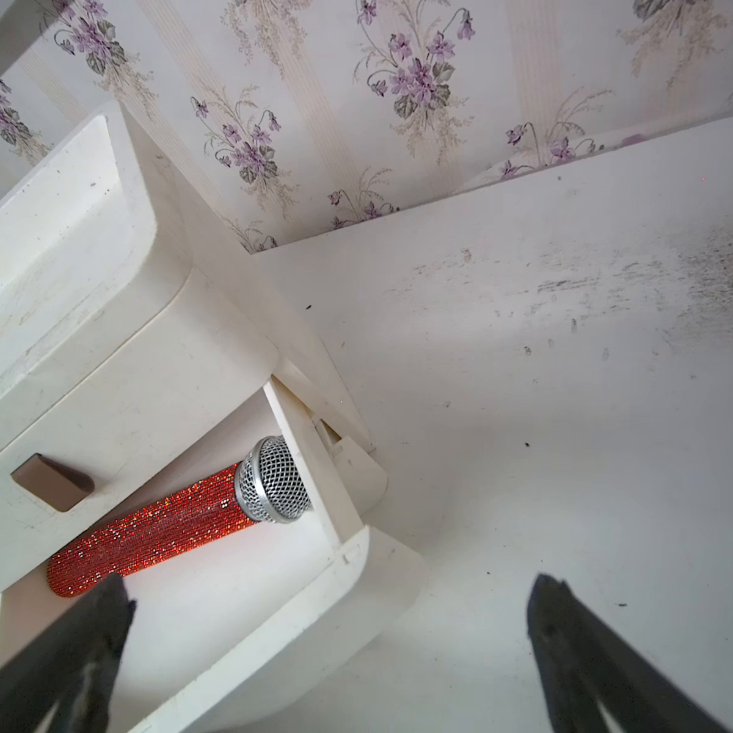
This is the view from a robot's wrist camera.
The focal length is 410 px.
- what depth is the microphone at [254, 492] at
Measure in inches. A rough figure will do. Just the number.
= 10
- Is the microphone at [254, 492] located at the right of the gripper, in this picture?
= nope
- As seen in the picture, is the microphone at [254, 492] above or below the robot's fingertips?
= above
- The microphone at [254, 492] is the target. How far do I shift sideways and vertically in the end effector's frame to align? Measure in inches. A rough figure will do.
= left by 2; down by 3
